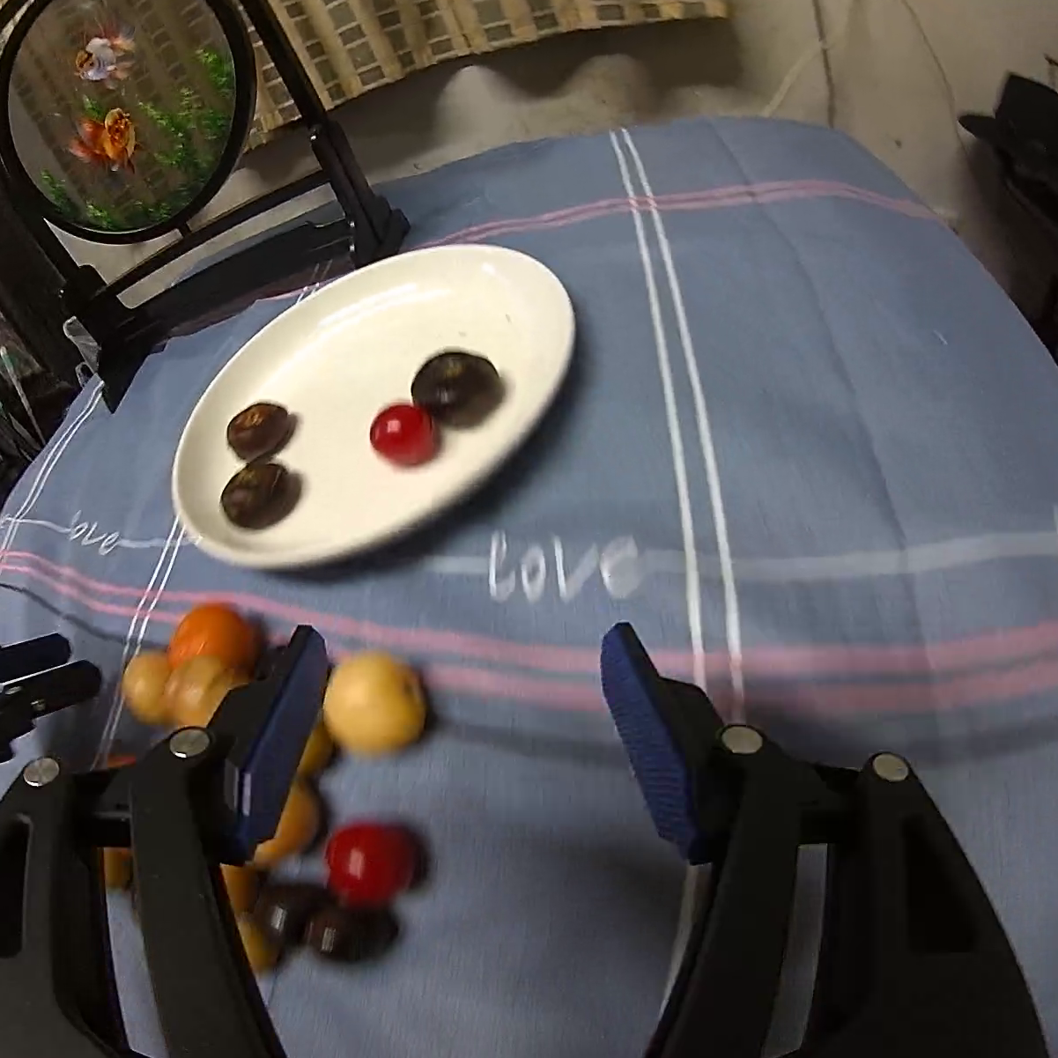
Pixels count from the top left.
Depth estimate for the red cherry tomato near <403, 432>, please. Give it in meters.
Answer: I'd estimate 0.256 meters.
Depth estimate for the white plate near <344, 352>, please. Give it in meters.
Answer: I'd estimate 0.364 meters.
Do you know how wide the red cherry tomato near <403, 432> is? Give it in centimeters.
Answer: About 3.2 centimeters.
